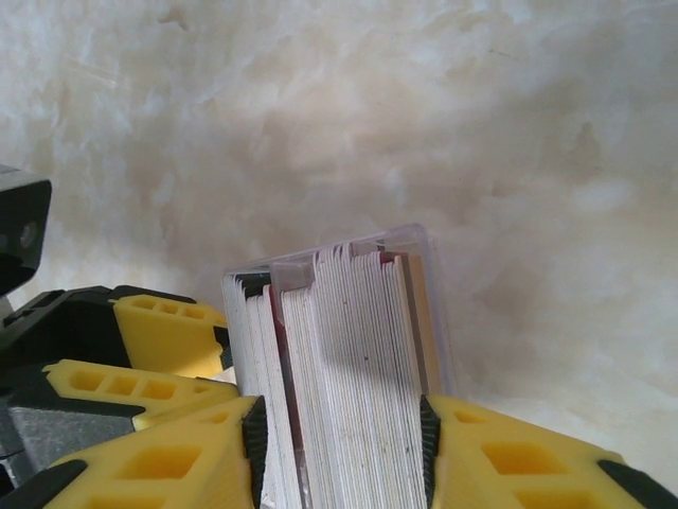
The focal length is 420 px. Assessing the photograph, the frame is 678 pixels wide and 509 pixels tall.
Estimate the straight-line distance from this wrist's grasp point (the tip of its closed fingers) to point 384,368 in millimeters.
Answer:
36

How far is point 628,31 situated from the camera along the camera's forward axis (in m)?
0.14

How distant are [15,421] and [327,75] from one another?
0.18 metres

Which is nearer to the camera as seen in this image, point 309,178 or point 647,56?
point 647,56

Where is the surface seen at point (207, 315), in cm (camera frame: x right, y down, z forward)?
(-6.4, 2.7, 20.2)

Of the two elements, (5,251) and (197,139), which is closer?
(5,251)

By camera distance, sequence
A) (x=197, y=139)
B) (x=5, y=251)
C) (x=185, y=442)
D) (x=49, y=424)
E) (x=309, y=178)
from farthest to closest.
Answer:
(x=197, y=139)
(x=309, y=178)
(x=5, y=251)
(x=49, y=424)
(x=185, y=442)

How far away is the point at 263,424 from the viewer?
0.320ft

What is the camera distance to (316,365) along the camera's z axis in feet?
0.45

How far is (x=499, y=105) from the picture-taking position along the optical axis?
0.17 metres

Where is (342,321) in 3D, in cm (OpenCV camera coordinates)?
(0.1, 2.0, 13.3)

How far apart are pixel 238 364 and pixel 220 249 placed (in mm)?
101

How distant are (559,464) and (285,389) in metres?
0.10

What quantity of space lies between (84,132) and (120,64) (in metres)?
0.06

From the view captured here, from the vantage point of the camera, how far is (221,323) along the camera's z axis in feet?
0.65

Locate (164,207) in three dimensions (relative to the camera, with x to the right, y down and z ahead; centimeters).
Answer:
(-11.2, -3.3, 26.7)

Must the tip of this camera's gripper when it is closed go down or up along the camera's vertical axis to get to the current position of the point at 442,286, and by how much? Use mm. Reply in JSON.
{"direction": "up", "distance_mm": 23}

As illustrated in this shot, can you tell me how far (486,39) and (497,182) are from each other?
0.190 ft

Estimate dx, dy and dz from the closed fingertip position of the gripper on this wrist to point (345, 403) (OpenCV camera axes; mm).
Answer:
(2, 11, 41)

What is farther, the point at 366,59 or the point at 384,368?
the point at 366,59

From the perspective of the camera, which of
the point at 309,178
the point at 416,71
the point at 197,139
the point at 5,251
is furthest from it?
the point at 197,139

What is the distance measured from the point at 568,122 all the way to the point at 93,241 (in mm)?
312

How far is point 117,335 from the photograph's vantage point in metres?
0.19

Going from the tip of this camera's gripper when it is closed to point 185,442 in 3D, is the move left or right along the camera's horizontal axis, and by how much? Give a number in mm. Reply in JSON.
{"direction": "left", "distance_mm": 27}

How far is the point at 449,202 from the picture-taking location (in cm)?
17.7

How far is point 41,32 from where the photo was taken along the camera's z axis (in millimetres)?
332

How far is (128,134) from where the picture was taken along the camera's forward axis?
0.926 feet
